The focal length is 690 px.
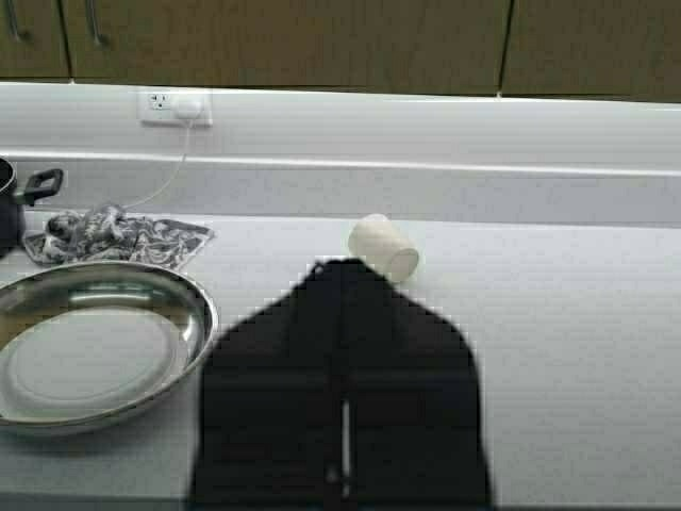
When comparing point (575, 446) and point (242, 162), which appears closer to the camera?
point (575, 446)

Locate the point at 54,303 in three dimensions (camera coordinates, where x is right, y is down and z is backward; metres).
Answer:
(-0.374, 0.079, -0.802)

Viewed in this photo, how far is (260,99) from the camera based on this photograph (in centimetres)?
96.7

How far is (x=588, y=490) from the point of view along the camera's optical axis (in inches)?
25.01

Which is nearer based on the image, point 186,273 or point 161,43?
point 161,43

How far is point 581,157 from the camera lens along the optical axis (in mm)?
1004

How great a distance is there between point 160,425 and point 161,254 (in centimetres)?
28.2

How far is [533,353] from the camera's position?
0.801m

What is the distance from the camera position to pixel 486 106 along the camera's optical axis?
968mm

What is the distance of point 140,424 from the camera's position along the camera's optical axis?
67.4 cm

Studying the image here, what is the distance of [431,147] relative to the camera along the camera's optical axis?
99.6 cm

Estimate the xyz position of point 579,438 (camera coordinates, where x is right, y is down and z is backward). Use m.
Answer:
(0.209, 0.204, -0.691)

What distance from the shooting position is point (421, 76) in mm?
632

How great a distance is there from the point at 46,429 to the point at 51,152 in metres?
0.523

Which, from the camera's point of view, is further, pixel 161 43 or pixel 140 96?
pixel 140 96

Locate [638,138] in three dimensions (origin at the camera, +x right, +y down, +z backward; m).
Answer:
(0.385, -0.142, -0.992)

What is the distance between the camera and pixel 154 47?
0.612 metres

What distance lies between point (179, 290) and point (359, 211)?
12.94 inches

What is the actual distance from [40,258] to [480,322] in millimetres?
590

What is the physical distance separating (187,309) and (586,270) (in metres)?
0.547

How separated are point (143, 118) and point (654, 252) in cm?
77.9
